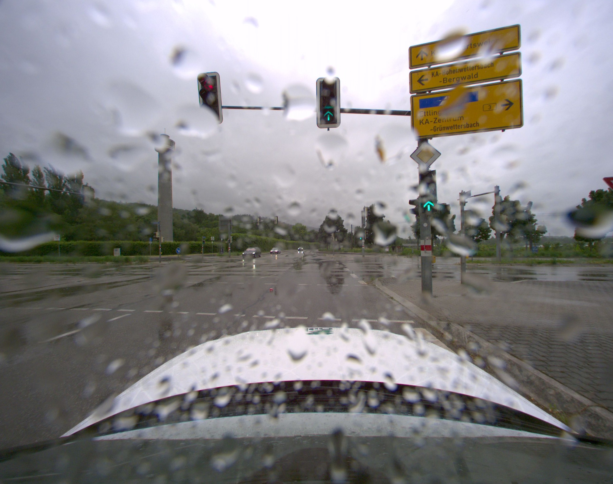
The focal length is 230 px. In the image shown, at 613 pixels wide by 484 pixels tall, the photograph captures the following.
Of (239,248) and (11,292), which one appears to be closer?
(11,292)

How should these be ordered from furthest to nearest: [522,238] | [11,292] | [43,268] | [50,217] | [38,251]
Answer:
[50,217] > [522,238] > [38,251] > [43,268] > [11,292]

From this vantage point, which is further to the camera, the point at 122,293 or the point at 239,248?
the point at 239,248

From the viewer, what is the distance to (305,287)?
8.22m

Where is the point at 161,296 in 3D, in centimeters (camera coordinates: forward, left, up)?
(715, 465, -171)

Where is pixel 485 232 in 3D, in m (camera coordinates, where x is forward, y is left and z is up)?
(48.81, -37.27, 1.77)

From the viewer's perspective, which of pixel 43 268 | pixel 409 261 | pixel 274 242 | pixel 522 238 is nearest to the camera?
pixel 409 261

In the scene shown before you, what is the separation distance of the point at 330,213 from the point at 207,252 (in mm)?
29295

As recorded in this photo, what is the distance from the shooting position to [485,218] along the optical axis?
4824cm

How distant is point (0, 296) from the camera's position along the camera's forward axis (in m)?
7.91

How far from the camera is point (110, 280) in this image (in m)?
10.9

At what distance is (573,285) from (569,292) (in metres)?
1.44

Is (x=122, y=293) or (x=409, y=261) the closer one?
(x=409, y=261)

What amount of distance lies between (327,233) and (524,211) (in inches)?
1319

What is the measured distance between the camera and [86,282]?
1059 cm

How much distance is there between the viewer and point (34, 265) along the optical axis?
1035 inches

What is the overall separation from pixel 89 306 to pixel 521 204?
1813 inches

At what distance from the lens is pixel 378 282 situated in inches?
341

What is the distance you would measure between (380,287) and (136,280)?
35.7ft

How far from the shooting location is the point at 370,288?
7788 millimetres

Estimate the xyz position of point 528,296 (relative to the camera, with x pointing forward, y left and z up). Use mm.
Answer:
(6472, -6149, -1549)

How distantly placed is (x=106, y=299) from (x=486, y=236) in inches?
2342

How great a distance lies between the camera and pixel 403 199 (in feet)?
22.0
